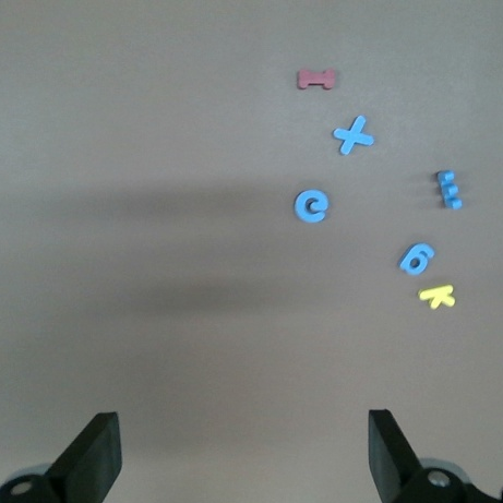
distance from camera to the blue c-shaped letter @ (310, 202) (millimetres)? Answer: 421mm.
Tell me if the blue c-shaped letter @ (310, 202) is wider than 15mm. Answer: Yes.
